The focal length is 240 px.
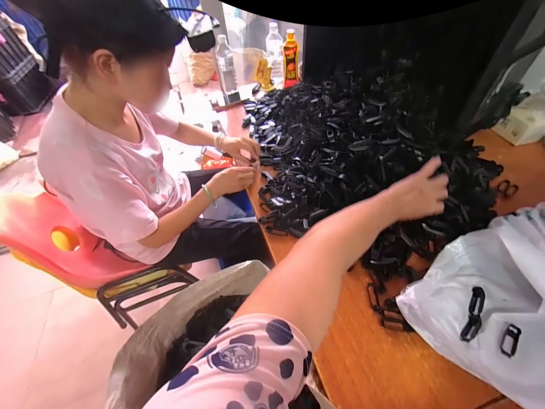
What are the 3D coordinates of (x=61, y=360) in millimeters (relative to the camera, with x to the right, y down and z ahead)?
(-898, 660, 1015)

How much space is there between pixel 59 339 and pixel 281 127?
131.3 centimetres

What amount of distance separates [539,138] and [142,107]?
1079 millimetres

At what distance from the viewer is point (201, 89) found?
2.442 meters

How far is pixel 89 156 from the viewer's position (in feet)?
1.553

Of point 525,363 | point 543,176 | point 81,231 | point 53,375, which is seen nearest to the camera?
point 525,363

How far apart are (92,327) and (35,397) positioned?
27.0cm

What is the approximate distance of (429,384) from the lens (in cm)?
38.5

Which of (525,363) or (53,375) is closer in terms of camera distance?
(525,363)

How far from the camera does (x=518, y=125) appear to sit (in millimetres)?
696

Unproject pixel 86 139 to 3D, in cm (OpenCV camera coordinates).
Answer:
(-36.8, -12.8, 47.2)

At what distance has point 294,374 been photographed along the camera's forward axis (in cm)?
18.3

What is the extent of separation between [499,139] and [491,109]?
0.097 metres

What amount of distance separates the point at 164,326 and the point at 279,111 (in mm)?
730

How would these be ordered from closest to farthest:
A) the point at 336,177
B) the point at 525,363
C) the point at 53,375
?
the point at 525,363
the point at 336,177
the point at 53,375

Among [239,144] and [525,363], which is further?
[239,144]

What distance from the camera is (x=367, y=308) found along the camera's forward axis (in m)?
0.463

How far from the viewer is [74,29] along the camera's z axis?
1.207ft

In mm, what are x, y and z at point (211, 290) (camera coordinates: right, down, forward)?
(-123, 174, 487)

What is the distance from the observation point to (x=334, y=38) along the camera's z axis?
78.6 centimetres

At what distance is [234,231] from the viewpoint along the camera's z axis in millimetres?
790

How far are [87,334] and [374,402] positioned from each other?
4.123 ft

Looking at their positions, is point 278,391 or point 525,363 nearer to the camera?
point 278,391
